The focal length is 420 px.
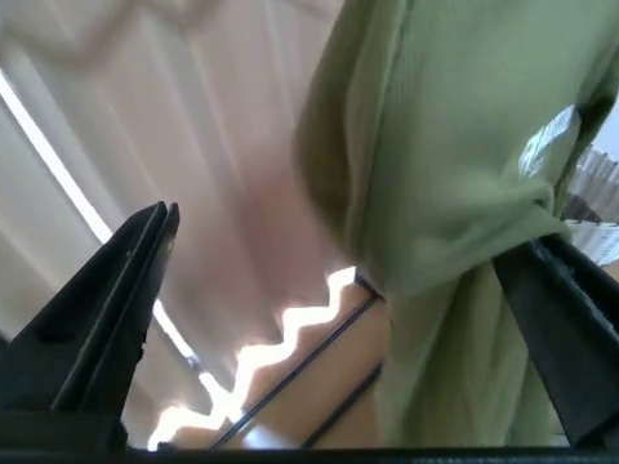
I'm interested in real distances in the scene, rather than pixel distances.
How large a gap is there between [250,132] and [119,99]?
23.8cm

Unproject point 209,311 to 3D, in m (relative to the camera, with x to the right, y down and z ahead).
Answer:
(-0.223, 0.175, 0.921)

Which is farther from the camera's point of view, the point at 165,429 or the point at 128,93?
the point at 165,429

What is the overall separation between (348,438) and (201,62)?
3.043 ft

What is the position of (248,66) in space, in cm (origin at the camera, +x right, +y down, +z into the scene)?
(-10.0, -26.9, 67.3)

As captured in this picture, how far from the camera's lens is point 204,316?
3.001ft

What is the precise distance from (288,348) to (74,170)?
83.1 cm

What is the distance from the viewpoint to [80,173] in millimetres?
577

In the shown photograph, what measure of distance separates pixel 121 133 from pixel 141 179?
0.08 meters

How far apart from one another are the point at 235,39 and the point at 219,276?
1.546 feet

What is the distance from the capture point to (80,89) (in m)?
0.53

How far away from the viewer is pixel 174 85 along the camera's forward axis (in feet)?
2.00

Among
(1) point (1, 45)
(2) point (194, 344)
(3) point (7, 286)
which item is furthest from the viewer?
(2) point (194, 344)

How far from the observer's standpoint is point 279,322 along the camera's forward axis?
3.748ft

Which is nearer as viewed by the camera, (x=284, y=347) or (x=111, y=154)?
(x=111, y=154)

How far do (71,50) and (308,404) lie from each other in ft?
3.19

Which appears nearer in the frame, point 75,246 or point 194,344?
point 75,246

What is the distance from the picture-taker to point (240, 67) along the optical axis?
2.184ft

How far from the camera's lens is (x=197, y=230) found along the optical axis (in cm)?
78.3

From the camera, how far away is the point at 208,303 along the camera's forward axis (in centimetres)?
90.5

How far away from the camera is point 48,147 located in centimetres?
53.0

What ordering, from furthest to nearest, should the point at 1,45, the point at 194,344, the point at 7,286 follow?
the point at 194,344
the point at 7,286
the point at 1,45

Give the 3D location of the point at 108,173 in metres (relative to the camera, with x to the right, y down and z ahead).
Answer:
(-0.300, -0.088, 0.612)
